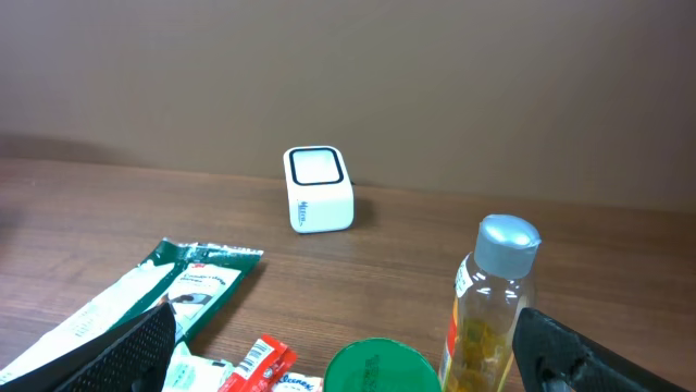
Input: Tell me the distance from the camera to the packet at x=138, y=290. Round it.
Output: ~36 cm
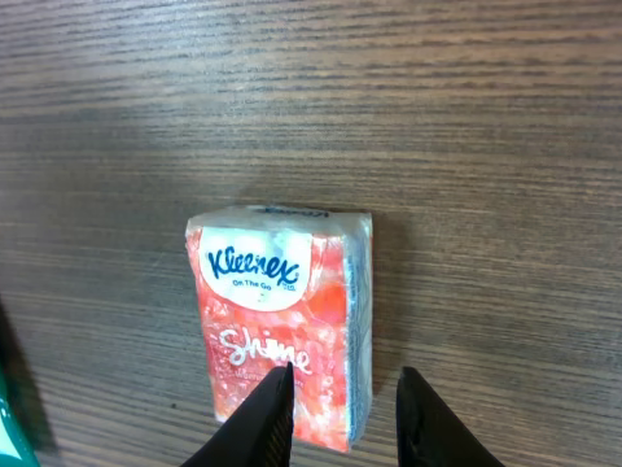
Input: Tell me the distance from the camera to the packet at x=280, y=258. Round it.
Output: ~11 cm
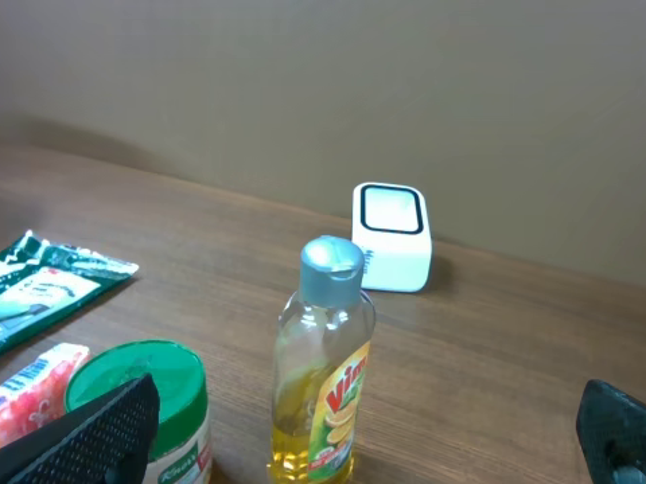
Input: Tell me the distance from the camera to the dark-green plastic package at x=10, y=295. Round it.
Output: ~38 cm
